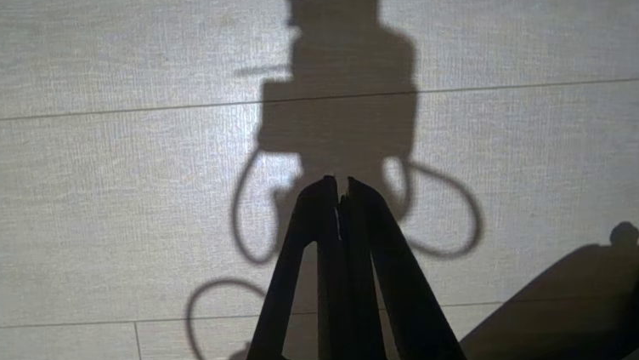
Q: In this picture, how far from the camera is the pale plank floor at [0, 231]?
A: 49.7cm
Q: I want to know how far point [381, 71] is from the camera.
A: 48.0cm
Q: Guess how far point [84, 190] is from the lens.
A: 49.1cm
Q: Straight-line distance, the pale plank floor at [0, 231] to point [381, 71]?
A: 37.4cm
